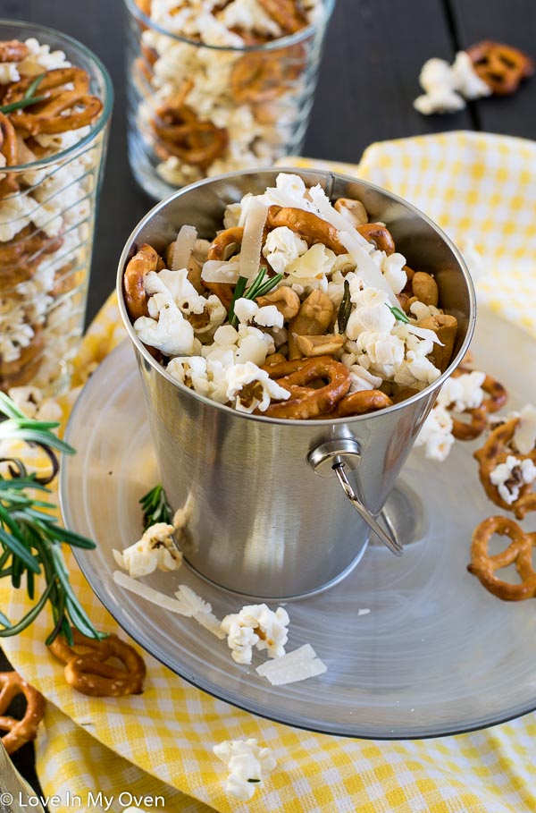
What distance separates the shredded parmesan cheese at column 253, row 238 from the camera? Tell me briefly.
=> Estimated at 60.1 centimetres.
How far back from the lens is the pretzel on table at column 96, row 666? Tell me briefly.
=> That's 62.1 centimetres.
What depth does the camera see point column 305, row 644 at? Tell me briefly.
=> Roughly 62.2 centimetres.
Say the depth of the metal bucket. Tell me briefly.
=> It's roughly 56.3 centimetres from the lens.
So how far away from us is point column 484, row 594 in this picture? Tell me briefly.
=> Close to 65.1 centimetres.
